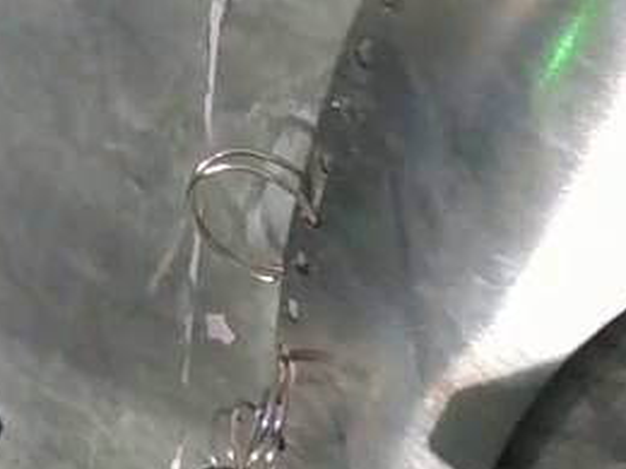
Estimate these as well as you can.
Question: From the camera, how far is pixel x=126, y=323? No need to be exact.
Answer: 23cm

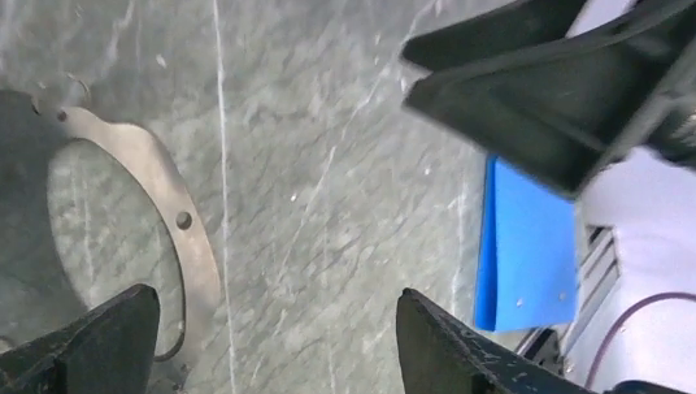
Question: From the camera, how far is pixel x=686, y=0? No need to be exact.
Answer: 21cm

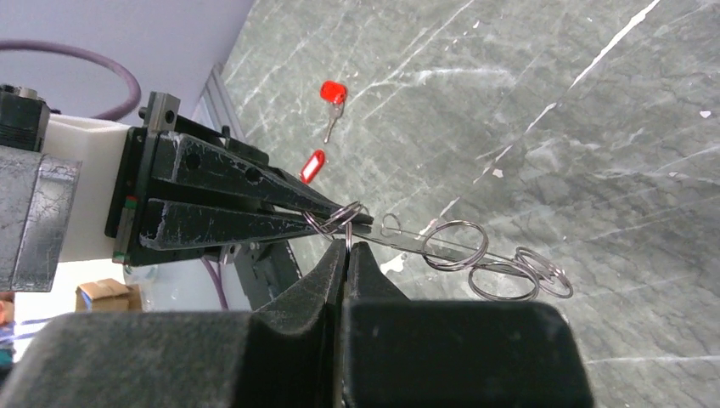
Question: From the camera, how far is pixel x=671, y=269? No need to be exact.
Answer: 21cm

